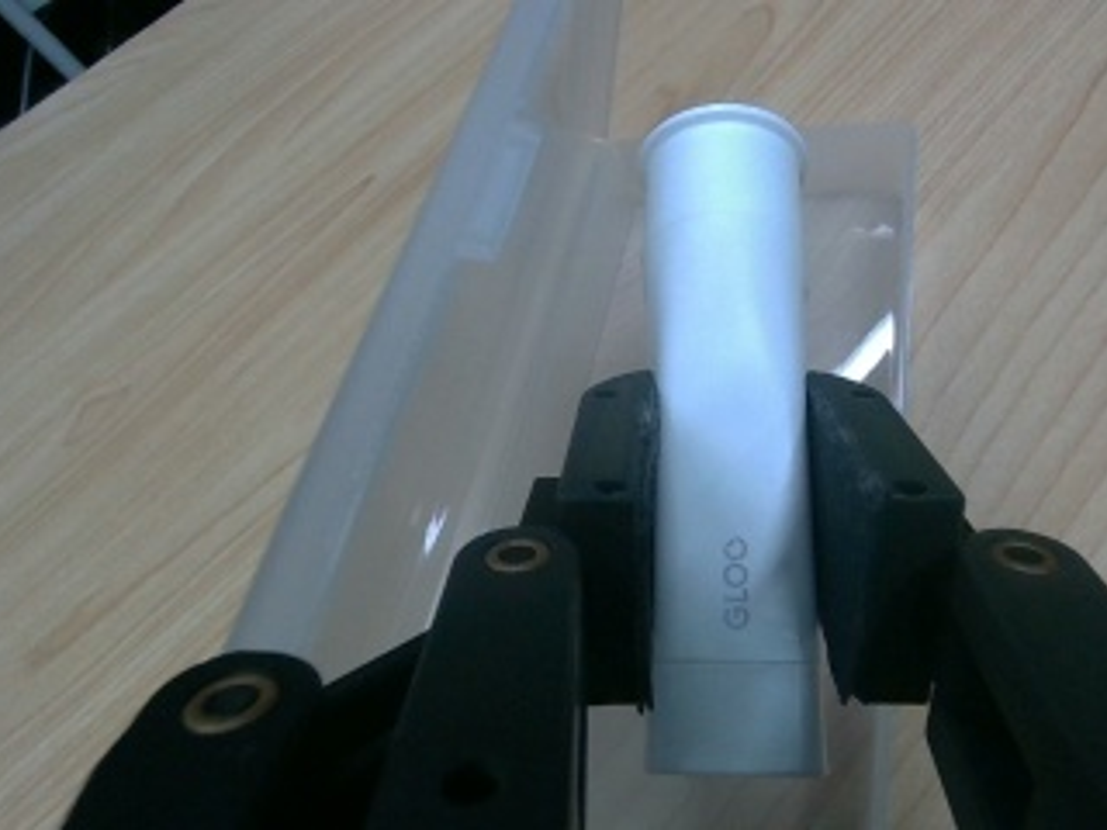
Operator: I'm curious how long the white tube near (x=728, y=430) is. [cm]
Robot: 8.1 centimeters
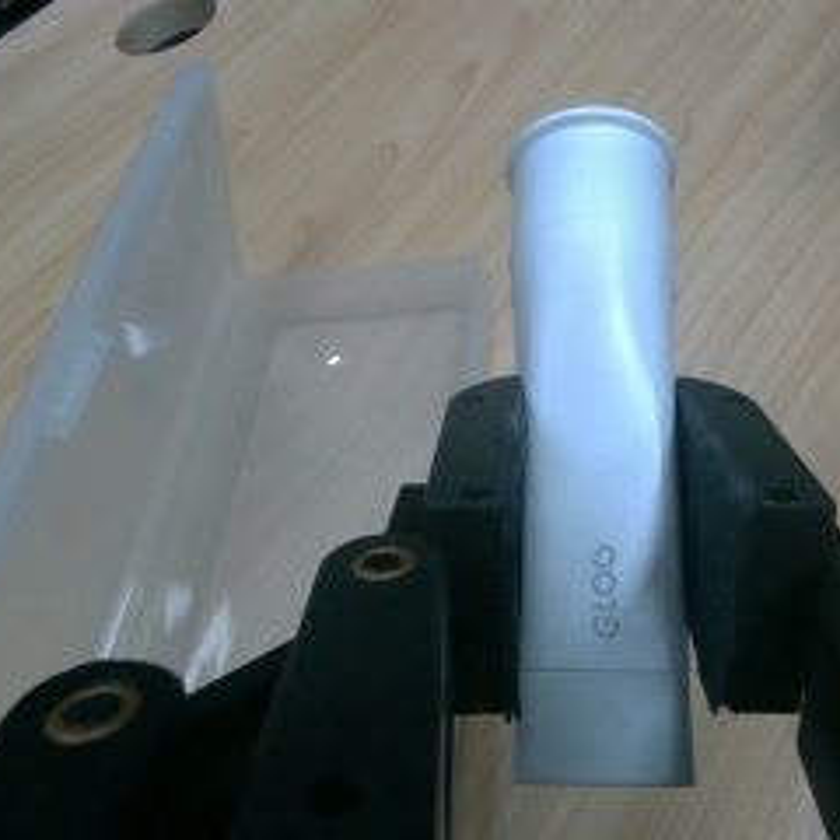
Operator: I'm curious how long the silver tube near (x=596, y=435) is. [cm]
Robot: 8.3 centimeters
